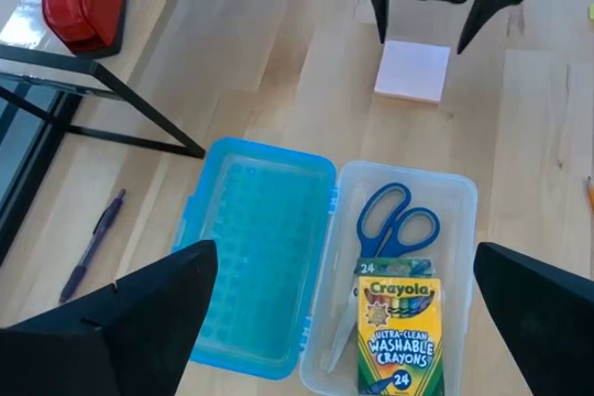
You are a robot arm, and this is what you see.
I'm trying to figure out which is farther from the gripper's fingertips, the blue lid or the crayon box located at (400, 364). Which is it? blue lid
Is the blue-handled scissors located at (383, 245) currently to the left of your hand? no
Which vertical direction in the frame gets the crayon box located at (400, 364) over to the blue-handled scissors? up
